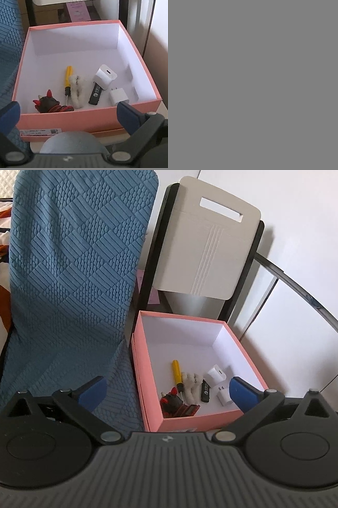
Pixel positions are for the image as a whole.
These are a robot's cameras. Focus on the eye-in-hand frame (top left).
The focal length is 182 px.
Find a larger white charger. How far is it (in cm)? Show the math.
Location: (105, 76)
Endpoints: (98, 85), (111, 68)
Size in pixels = √((111 - 98)² + (85 - 68)²) = 21 px
Physical size ≈ 5.6 cm
Depth = focal length · physical size / size in pixels = 182 · 5.6 / 21 = 48.5 cm
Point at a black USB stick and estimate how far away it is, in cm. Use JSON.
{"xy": [96, 93], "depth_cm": 46.6}
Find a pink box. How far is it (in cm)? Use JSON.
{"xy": [90, 120], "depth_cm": 33.9}
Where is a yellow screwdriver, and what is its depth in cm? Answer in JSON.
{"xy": [67, 81], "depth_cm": 51.2}
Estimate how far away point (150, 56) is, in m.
0.62
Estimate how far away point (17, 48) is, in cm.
58.3
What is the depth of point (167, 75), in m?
0.53
